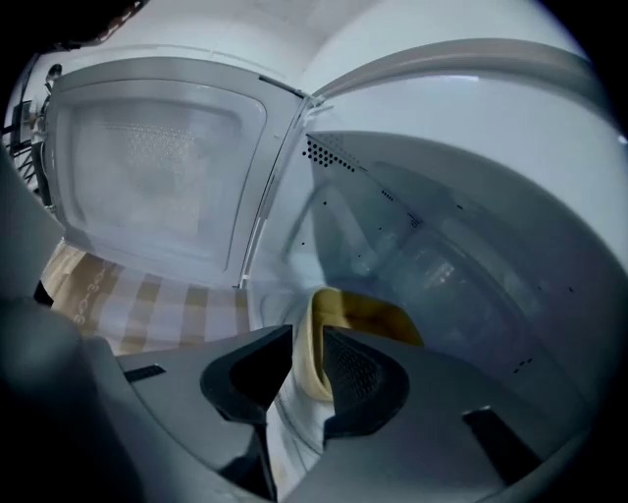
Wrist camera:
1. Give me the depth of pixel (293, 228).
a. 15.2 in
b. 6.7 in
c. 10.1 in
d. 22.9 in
b
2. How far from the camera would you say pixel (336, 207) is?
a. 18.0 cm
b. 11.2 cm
a
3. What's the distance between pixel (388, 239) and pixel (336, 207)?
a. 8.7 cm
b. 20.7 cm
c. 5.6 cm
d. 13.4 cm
d
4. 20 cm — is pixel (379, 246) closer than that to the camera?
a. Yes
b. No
b
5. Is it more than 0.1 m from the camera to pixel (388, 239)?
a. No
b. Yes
b
